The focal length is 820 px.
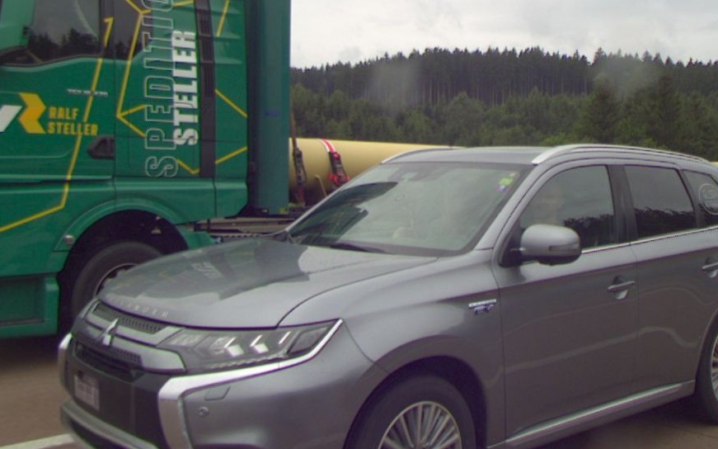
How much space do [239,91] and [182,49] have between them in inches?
25.6

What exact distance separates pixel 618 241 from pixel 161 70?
4.07 m

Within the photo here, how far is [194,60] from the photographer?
7.11 meters

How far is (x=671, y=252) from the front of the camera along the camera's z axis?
4543mm

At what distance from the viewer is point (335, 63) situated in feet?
26.3

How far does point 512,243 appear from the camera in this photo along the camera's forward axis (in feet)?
12.8

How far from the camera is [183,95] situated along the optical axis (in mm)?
7006

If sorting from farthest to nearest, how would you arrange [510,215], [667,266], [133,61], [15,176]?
[133,61] > [15,176] > [510,215] > [667,266]

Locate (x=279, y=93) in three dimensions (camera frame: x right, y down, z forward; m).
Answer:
(-0.75, -1.19, 7.67)

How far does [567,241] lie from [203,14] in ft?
14.2

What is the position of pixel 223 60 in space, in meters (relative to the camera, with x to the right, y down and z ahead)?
(-1.21, -1.41, 7.27)

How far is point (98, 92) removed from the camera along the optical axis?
654cm

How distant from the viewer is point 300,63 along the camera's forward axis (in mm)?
8023

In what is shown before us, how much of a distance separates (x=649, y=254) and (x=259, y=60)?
172 inches

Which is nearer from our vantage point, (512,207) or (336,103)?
(512,207)

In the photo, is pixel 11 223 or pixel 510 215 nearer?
pixel 510 215

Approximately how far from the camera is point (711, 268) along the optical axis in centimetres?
475

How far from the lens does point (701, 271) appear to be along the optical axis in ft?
15.8

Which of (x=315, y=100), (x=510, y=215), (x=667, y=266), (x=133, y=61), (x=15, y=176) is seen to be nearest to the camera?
(x=667, y=266)

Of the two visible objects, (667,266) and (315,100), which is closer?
(667,266)

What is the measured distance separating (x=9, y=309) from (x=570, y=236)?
466 centimetres

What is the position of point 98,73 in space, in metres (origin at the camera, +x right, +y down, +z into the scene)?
(-2.09, -1.16, 6.54)

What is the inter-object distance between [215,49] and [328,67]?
1208 mm
